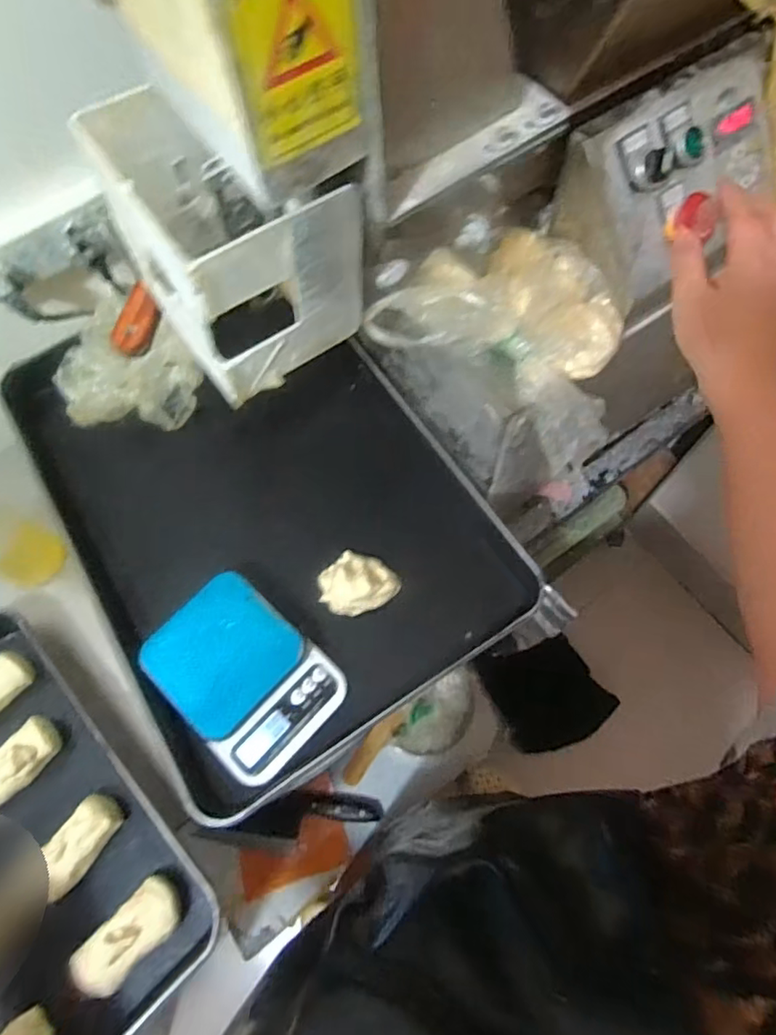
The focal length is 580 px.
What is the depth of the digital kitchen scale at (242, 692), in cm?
58.5
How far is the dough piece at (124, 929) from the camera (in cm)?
51.3
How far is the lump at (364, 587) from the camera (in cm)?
60.9
